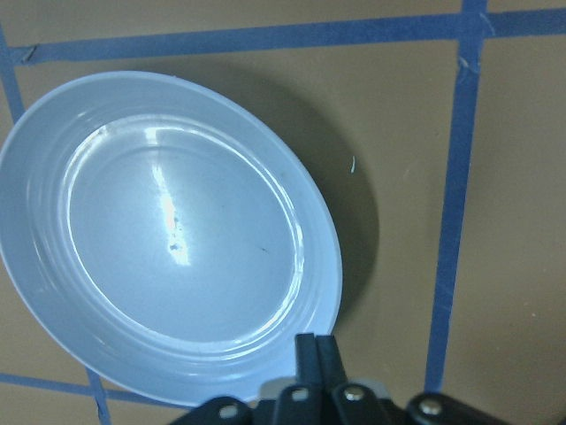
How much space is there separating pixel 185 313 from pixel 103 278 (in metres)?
0.056

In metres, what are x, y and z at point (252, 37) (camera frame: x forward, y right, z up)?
(0.192, -0.015, 0.081)

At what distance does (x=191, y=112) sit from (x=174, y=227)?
6.9 centimetres

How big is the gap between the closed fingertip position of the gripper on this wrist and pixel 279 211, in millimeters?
83

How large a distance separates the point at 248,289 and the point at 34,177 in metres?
0.135

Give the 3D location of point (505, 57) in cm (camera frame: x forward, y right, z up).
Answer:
(17.4, 9.4, 6.6)

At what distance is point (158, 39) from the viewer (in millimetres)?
201

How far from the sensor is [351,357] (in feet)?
0.817

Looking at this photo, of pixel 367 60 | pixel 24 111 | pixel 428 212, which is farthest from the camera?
pixel 24 111

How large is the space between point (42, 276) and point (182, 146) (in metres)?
0.126

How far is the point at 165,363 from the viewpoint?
26.9 cm

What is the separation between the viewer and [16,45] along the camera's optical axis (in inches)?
8.58

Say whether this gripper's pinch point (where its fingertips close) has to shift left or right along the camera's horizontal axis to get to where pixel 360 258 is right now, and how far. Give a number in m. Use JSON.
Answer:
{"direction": "right", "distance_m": 0.029}

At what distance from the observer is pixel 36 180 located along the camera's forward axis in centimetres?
23.0

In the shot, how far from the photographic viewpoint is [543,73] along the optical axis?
6.83 inches

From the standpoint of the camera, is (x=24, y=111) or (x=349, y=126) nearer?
(x=349, y=126)

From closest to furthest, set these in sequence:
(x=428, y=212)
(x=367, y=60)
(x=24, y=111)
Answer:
(x=367, y=60), (x=428, y=212), (x=24, y=111)

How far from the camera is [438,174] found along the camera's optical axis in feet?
0.650

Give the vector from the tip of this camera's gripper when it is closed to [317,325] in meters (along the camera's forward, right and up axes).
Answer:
(0.068, 0.007, -0.005)

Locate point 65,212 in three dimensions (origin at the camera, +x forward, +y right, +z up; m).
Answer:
(0.244, -0.130, 0.000)

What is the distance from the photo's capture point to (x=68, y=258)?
0.256 metres

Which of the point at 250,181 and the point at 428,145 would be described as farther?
the point at 250,181

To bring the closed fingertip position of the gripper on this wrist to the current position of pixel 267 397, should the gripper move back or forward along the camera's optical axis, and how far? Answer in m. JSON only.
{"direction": "back", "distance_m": 0.037}

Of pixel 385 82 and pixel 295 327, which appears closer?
pixel 385 82

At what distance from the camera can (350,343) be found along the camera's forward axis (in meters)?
0.245

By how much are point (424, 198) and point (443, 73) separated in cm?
5.9
